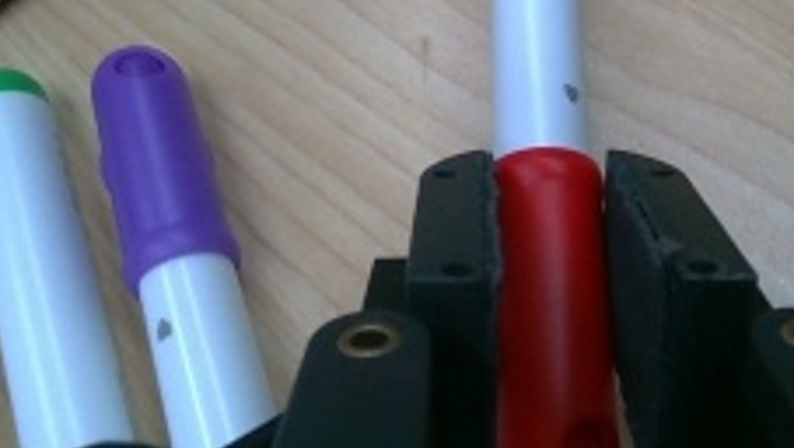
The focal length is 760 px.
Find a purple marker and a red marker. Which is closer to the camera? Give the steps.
Purple marker: pixel (180, 246), depth ~ 11.7 cm
Red marker: pixel (554, 386), depth ~ 8.3 cm
Compare the depths: 8.3 < 11.7
Answer: red marker
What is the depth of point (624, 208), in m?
0.085
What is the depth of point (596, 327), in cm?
8.7
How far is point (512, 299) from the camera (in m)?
0.089
